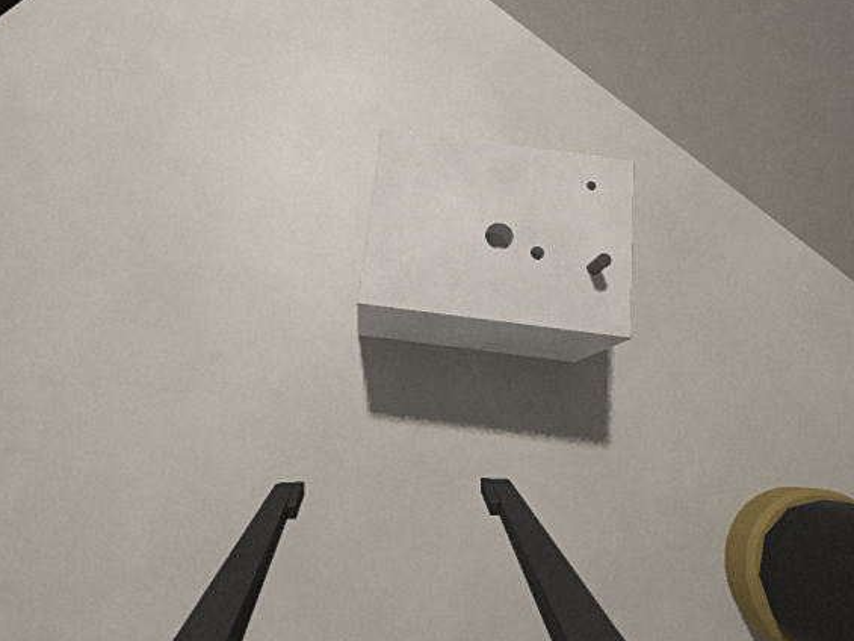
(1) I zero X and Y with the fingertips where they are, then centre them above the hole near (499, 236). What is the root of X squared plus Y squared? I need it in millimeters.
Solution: 127
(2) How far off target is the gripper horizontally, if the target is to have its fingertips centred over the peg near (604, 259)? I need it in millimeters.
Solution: 142
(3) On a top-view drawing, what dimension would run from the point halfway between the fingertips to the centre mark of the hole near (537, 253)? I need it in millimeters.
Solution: 129
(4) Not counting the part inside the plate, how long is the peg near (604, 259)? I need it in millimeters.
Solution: 12
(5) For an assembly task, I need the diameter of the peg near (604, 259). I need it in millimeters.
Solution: 7
